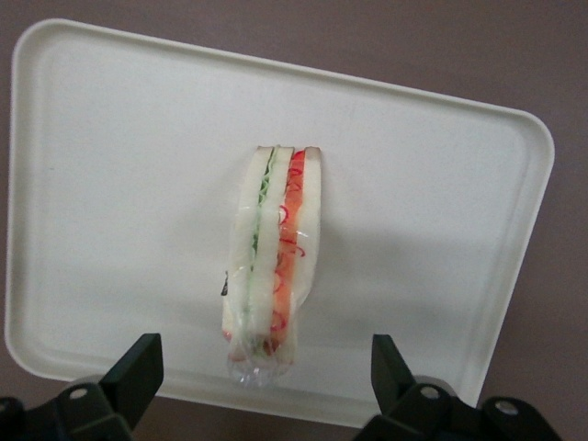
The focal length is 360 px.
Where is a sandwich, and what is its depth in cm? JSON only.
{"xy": [271, 265], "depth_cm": 19.7}
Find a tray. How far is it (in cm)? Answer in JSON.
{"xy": [111, 185], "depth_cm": 26.3}
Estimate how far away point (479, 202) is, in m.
0.266
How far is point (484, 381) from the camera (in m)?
0.295
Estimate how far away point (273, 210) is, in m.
0.199
